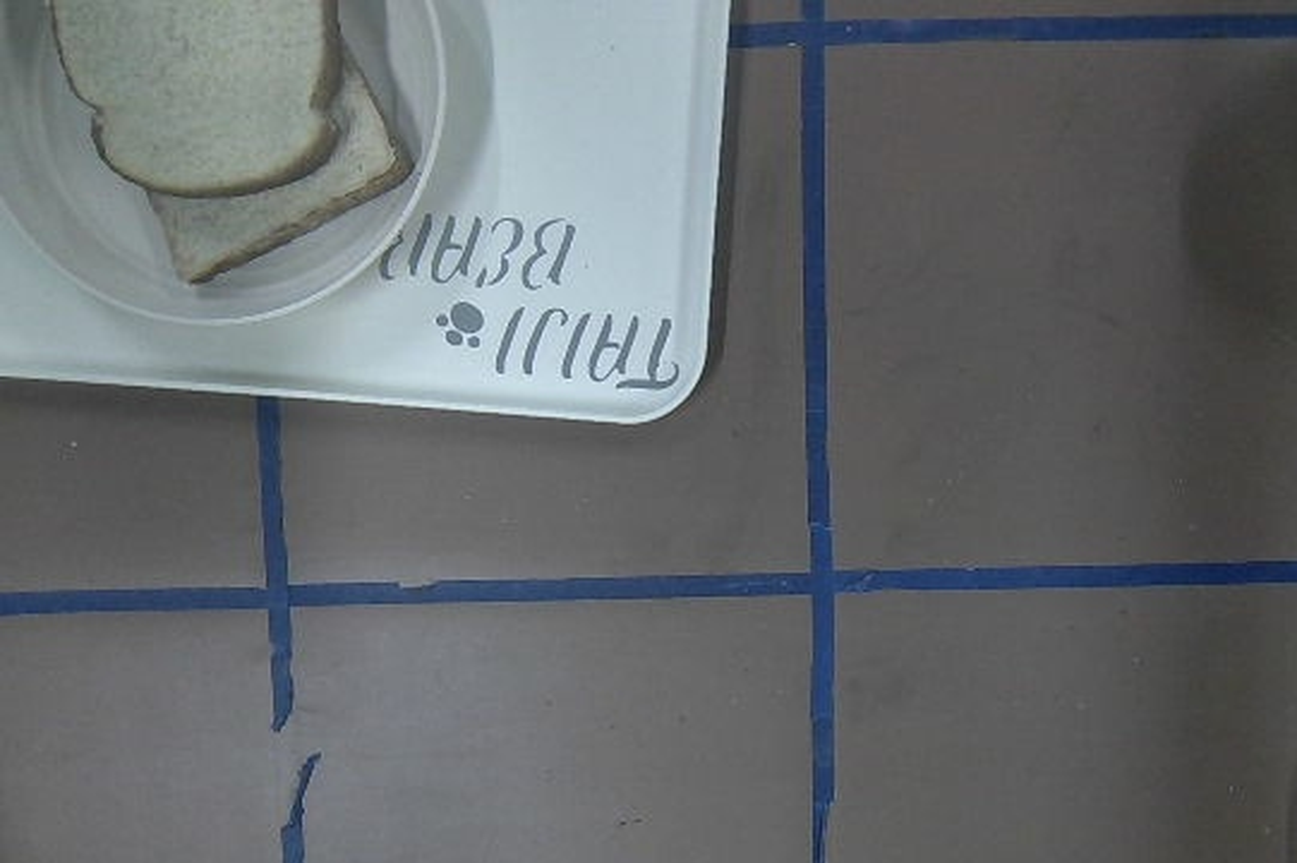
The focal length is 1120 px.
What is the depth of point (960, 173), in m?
0.486
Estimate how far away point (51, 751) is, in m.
0.504
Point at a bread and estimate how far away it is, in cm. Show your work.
Pixel: (209, 94)
Edges: (80, 98), (334, 98)
Size in pixels = 334 - 80 = 254 px
True size ≈ 9.8 cm
Distance = focal length × true size / size in pixels = 1120 × 9.8 / 254 = 43.2 cm
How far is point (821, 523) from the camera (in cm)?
50.1
